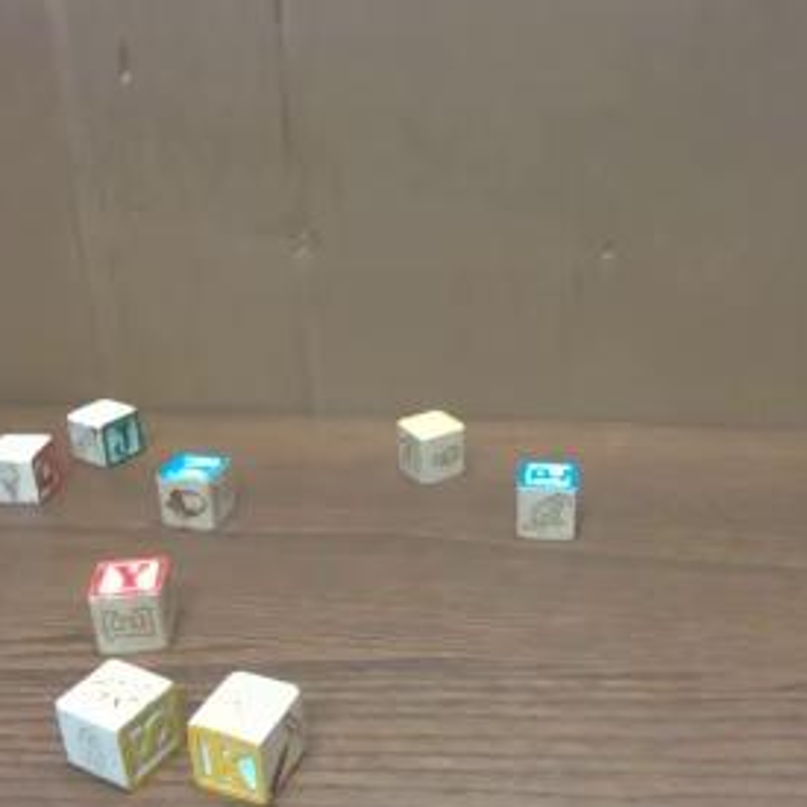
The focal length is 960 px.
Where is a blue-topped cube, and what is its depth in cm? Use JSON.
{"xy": [192, 482], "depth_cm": 49.9}
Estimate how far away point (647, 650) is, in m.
0.409
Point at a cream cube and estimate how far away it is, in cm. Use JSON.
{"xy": [121, 708], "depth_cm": 33.5}
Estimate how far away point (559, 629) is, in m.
0.424
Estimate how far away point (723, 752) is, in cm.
35.1
